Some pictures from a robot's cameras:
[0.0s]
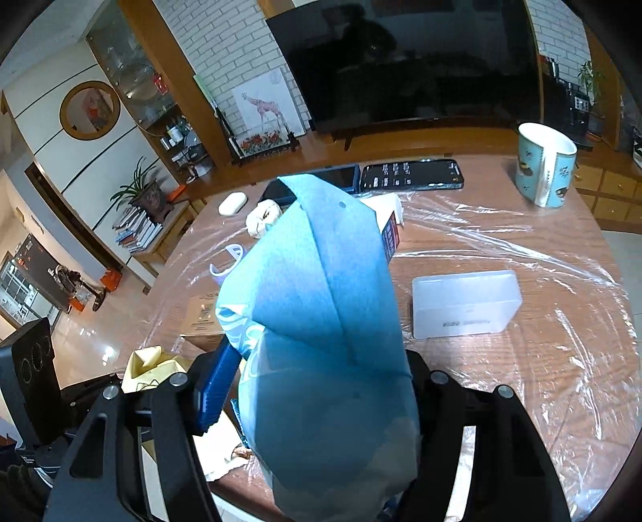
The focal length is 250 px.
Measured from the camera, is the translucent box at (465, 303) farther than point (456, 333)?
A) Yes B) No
B
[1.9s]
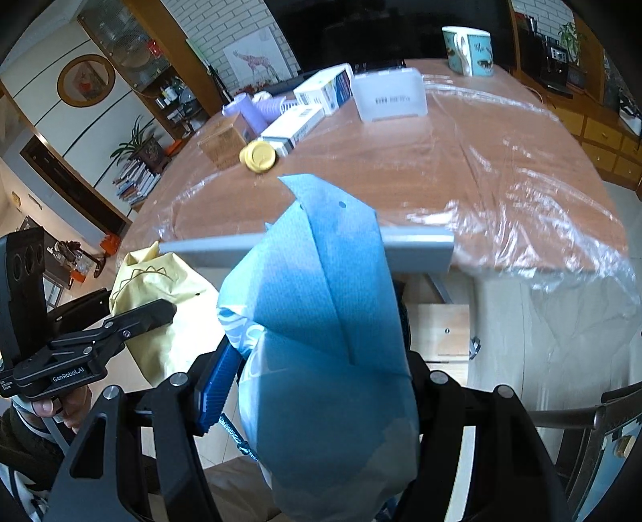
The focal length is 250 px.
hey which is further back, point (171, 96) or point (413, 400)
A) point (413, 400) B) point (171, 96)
B
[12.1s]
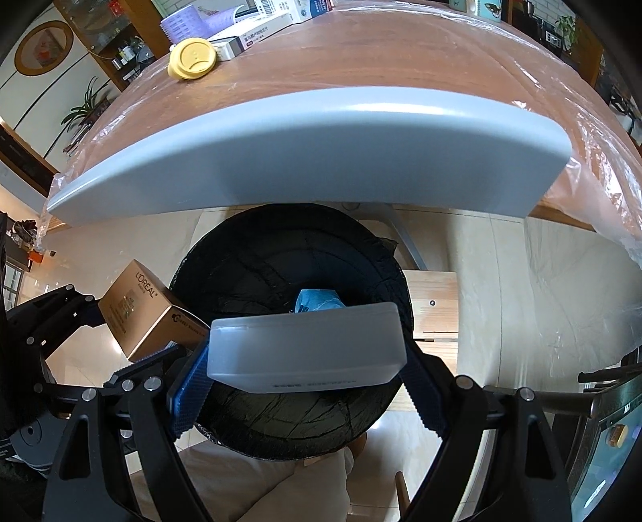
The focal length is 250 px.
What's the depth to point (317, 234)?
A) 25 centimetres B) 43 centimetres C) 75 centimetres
A
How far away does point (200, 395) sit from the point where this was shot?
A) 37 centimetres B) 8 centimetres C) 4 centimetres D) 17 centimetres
B
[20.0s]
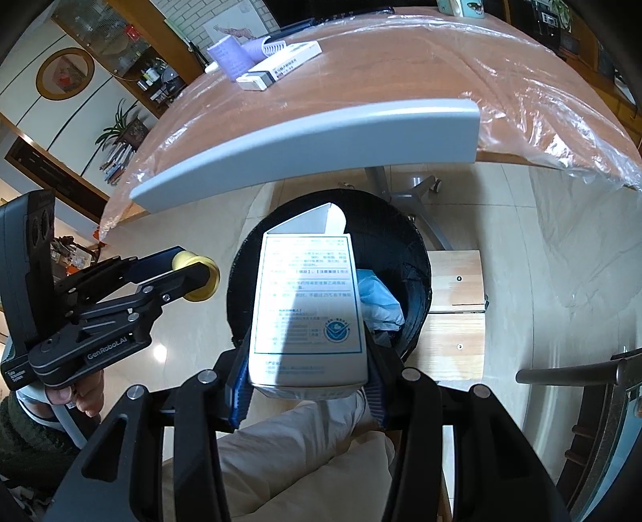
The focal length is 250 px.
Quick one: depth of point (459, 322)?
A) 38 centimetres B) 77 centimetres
A
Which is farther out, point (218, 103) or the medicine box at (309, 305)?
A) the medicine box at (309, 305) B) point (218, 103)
B
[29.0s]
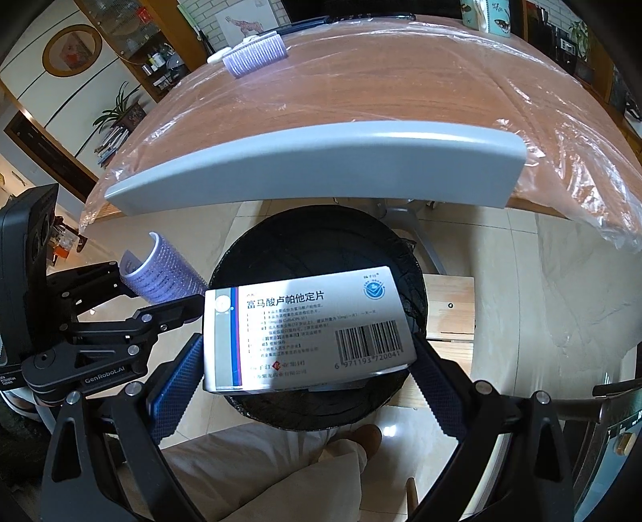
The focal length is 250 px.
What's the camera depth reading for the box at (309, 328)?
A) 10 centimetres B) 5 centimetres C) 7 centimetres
A
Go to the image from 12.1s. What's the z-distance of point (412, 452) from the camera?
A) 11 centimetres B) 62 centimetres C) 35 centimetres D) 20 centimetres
B
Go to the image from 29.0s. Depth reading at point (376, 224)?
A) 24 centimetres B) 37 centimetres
A
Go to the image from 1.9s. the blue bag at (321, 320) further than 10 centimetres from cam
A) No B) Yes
A
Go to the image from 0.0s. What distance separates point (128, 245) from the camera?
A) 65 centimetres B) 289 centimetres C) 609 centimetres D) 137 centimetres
D
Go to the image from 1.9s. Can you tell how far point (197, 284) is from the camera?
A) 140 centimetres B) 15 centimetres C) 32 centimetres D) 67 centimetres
B
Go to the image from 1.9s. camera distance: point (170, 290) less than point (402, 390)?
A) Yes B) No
B
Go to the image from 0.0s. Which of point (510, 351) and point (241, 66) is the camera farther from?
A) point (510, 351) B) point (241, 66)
B
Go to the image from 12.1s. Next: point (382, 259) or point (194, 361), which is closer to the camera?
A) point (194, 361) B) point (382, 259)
A
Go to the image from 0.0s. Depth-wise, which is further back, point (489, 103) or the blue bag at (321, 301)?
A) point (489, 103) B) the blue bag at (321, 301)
A
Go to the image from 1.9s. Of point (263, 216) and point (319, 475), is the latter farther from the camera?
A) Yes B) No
B
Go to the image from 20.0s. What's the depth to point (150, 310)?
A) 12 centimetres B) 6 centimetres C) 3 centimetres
A
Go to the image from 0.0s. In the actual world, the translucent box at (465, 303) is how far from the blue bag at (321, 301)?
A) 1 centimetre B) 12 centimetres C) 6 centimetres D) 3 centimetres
B
